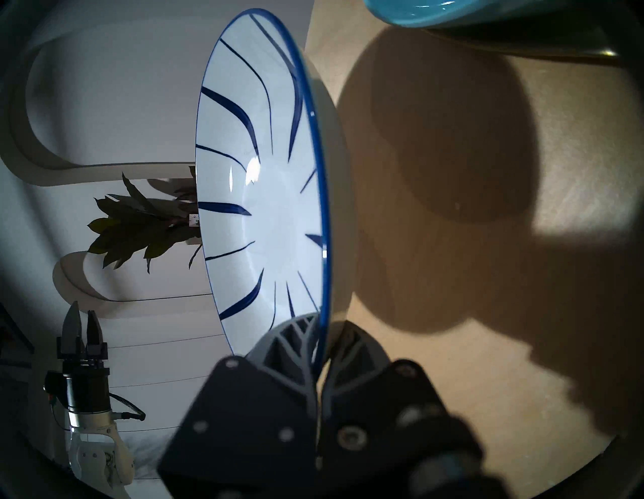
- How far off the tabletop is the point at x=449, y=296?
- It's 0mm up.
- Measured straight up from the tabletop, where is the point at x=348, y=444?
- Its height is 85mm.
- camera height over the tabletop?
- The camera is at 107mm.
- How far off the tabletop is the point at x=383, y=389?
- Its height is 71mm.
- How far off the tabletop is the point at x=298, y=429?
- It's 95mm up.
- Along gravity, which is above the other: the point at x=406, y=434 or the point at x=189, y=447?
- The point at x=189, y=447 is higher.
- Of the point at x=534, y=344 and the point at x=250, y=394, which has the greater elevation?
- It's the point at x=250, y=394.
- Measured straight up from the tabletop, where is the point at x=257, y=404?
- Its height is 103mm.
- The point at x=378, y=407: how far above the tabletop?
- It's 75mm up.
